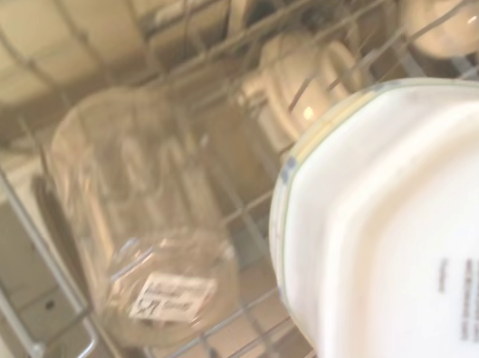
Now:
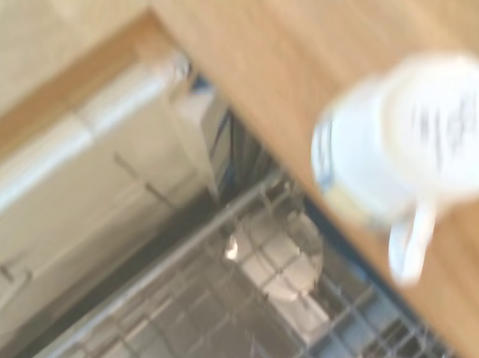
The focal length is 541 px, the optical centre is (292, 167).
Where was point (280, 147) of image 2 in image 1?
out of view
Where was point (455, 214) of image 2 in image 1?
out of view
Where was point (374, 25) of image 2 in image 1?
out of view
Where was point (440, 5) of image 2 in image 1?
out of view
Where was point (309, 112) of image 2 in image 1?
out of view
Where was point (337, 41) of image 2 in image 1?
out of view
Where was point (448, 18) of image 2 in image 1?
out of view
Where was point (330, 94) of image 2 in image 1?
out of view
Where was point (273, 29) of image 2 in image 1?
out of view
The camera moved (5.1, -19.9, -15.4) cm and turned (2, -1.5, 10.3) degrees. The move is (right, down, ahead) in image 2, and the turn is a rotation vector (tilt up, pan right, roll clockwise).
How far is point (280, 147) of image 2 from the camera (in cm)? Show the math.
Match in image 1: out of view, so can't triangulate
Depth by eye: about 28.0 cm
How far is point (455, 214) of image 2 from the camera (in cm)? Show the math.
Match in image 1: out of view, so can't triangulate
Depth by eye: about 28.9 cm
